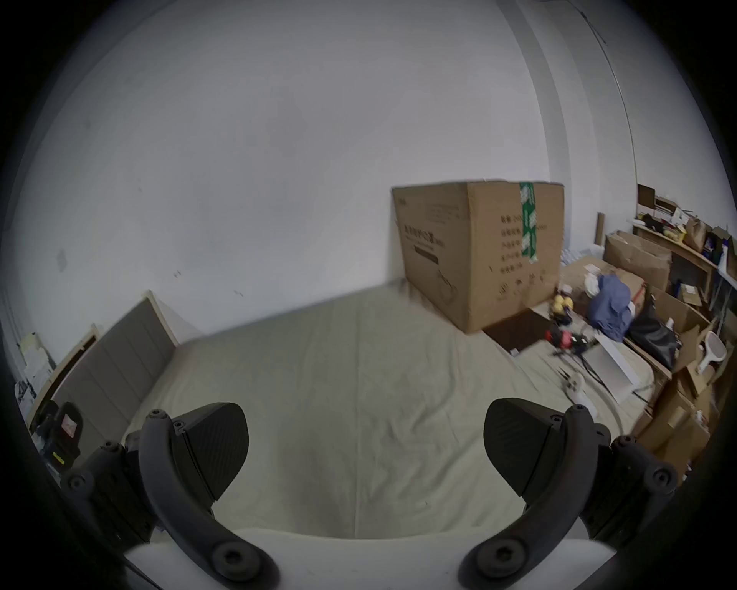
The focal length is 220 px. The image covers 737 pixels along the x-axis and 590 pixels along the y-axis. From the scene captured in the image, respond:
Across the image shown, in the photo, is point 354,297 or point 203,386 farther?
point 354,297

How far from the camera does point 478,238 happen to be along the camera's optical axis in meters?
0.567

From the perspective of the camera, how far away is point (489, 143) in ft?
3.331

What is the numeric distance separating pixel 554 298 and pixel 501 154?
3.248ft

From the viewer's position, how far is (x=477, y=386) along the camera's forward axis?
0.514 meters

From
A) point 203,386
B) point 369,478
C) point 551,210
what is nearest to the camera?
point 369,478

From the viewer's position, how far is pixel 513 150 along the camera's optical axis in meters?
1.068

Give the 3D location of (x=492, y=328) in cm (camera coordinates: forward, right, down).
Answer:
(70.2, 44.6, 12.0)

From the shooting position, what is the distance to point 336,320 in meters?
0.961

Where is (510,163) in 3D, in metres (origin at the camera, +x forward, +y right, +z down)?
(1.105, 0.970, -0.900)

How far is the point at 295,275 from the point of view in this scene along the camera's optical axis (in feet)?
3.583

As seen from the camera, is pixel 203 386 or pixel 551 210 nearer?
pixel 551 210

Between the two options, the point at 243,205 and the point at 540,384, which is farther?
the point at 243,205

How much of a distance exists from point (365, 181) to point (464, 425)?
107.1 cm

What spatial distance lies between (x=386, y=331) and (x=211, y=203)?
102.9 centimetres

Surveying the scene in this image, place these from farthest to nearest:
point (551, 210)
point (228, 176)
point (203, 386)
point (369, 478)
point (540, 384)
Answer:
1. point (228, 176)
2. point (203, 386)
3. point (551, 210)
4. point (540, 384)
5. point (369, 478)

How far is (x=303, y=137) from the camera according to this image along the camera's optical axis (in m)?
0.828

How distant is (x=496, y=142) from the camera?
102.1 cm

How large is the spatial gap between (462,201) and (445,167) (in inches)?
27.23

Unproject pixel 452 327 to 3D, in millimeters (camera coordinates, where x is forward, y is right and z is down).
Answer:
(768, 311, 116)

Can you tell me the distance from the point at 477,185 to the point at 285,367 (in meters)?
0.849

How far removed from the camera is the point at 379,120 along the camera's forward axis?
0.864 metres

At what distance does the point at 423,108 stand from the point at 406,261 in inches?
34.44
